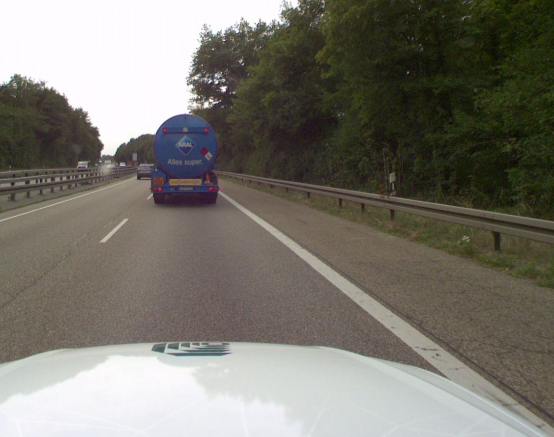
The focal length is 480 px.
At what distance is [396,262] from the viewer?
7.64m

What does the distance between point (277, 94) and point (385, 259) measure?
27.7 meters

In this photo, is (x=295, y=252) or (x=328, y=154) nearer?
(x=295, y=252)

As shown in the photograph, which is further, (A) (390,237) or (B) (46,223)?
(B) (46,223)

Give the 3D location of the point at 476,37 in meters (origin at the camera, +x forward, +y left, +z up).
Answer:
(17.09, -6.56, 6.11)

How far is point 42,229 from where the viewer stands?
1086 cm

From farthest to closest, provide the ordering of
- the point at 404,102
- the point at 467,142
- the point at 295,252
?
the point at 404,102 > the point at 467,142 > the point at 295,252

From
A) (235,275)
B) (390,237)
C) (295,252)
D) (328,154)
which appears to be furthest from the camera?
(328,154)

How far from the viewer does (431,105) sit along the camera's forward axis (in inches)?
662

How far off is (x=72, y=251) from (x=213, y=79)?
48207 millimetres

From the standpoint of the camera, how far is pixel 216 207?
17522 mm

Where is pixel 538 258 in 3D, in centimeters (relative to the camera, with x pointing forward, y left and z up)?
(780, -362, -50)

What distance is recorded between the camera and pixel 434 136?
15.9 metres

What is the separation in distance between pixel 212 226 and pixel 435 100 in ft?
36.2

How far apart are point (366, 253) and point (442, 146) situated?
11.1m

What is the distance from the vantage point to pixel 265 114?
33.6 m

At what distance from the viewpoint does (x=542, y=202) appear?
12.7m

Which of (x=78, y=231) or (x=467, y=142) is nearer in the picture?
(x=78, y=231)

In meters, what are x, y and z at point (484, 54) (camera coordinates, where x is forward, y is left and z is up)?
(19.99, -7.90, 6.43)

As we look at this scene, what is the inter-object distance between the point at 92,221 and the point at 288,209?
6.77m

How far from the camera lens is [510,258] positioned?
7814 mm

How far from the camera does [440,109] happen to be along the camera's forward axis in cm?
1857

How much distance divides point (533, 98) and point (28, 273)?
12.1 m
